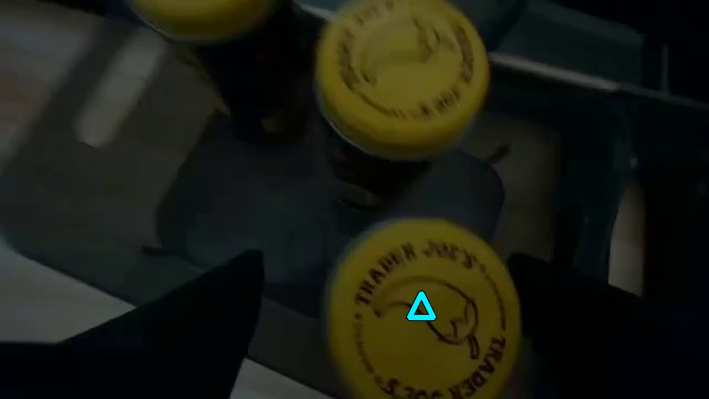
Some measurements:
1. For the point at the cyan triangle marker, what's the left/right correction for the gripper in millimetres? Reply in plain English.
Roughly 4 mm to the right.
